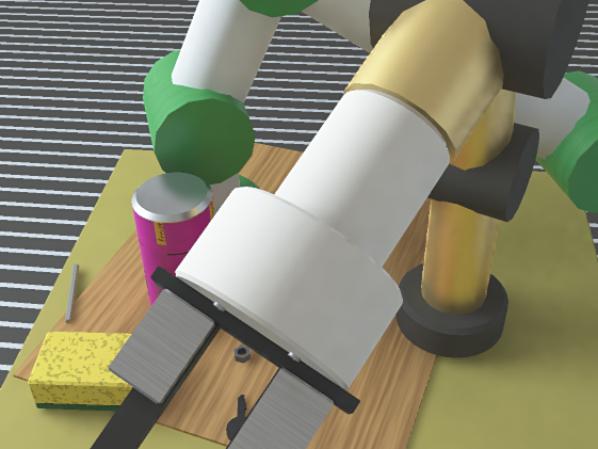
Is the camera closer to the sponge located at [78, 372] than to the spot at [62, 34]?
Yes.
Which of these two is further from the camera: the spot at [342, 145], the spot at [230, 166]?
spot at [230, 166]
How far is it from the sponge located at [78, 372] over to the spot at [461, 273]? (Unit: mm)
309
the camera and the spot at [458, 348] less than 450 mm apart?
No.
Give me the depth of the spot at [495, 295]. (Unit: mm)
675
